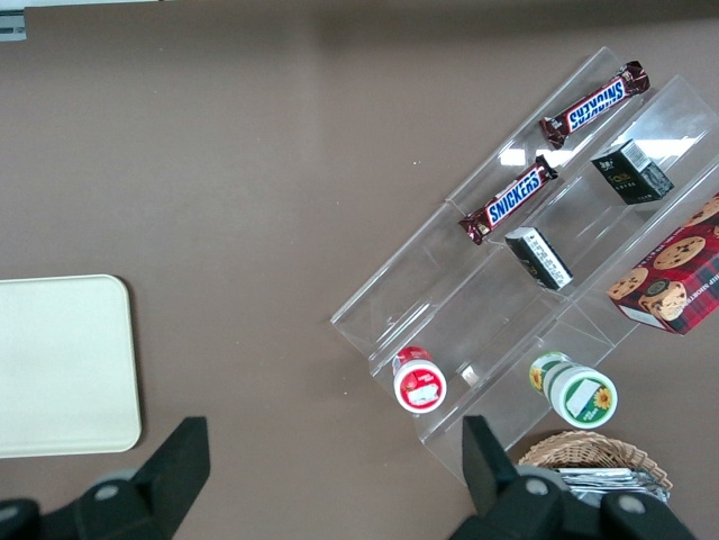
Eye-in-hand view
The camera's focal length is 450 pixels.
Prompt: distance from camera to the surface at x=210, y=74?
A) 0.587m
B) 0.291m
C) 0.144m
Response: A

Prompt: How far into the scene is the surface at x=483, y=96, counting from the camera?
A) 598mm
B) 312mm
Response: A

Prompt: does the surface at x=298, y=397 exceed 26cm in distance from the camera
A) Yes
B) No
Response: A

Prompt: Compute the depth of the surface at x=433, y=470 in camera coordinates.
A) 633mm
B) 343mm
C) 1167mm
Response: A

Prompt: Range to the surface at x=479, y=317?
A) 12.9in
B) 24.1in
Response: B

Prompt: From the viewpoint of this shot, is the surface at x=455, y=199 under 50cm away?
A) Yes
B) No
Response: B

